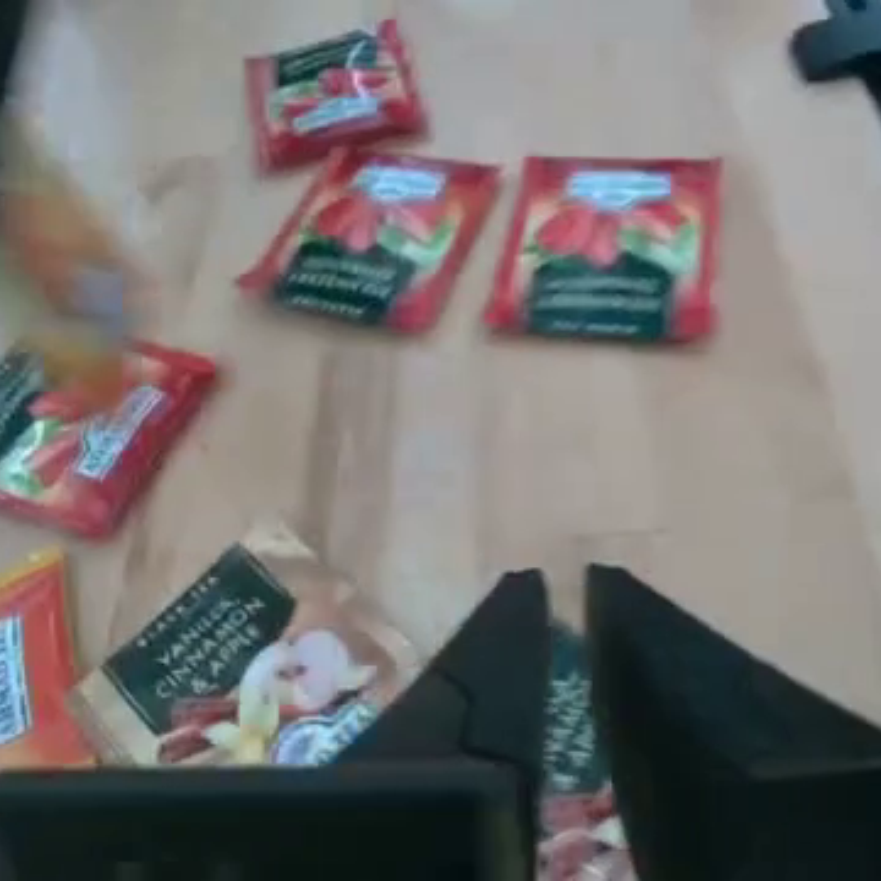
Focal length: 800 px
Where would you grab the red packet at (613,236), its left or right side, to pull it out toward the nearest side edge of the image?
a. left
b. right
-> b
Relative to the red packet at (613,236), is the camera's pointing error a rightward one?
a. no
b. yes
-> a
